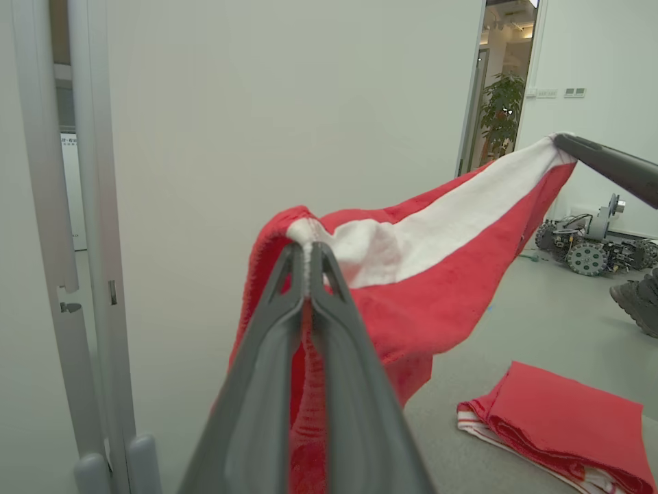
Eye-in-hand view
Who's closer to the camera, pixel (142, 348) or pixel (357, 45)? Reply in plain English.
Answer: Pretty sure it's pixel (142, 348).
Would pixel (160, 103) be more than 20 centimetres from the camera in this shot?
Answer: Yes
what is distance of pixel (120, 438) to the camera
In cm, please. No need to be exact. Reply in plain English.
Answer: Estimated at 49 centimetres.
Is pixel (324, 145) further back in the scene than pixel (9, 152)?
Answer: Yes
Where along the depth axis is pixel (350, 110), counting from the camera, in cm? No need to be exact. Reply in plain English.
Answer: That's 65 centimetres.
